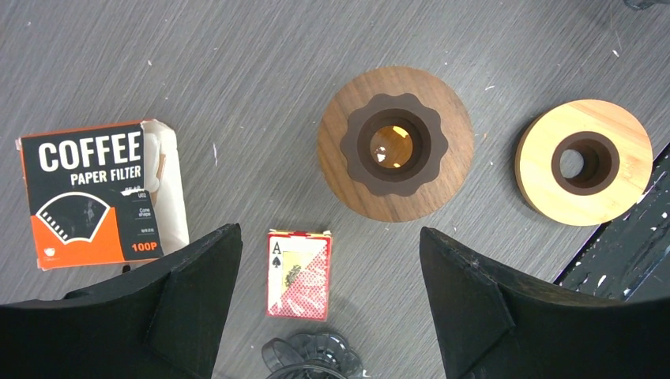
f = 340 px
Compute the distance from the fingertips to the box at 101,170. Report lengths in inches.
=> 11 in
